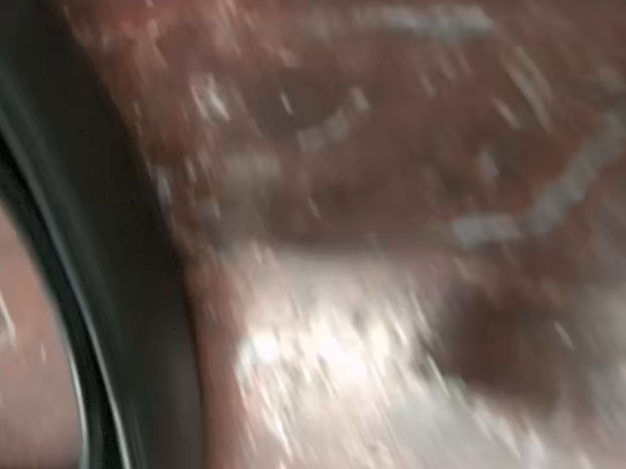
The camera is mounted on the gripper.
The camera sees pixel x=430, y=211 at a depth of 11.6 centimetres.
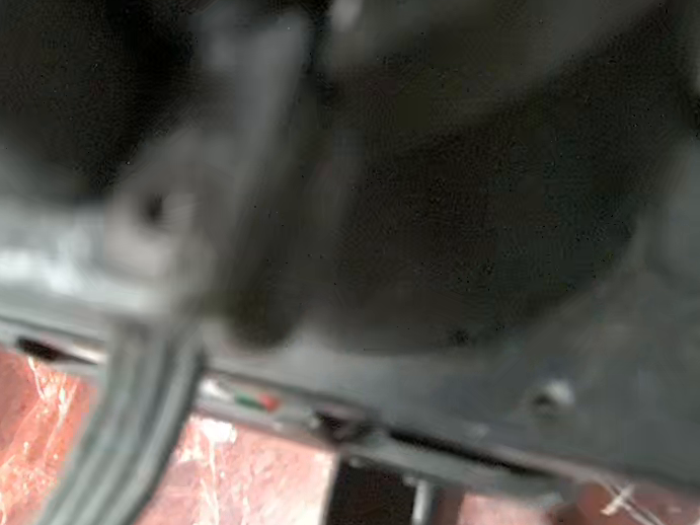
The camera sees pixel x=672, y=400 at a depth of 5.1 centimetres.
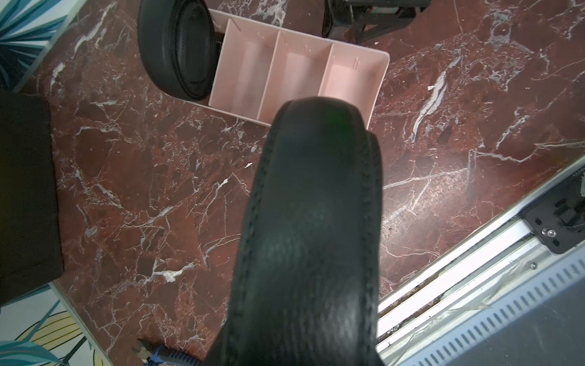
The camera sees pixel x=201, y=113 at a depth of 38.8 centimetres.
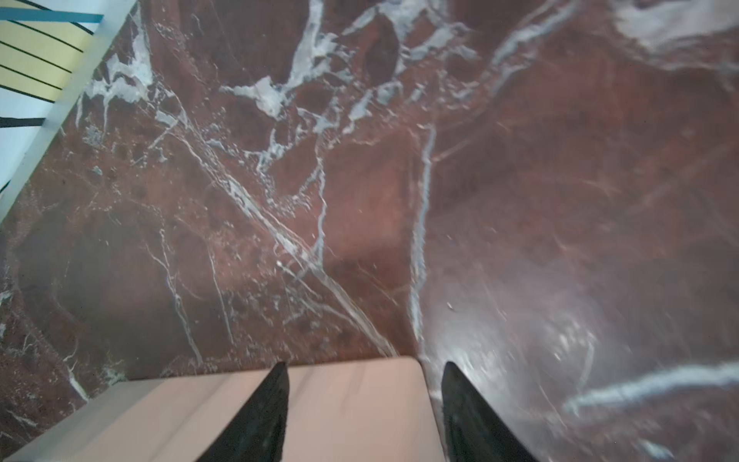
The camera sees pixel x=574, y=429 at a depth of 14.4 centimetres.
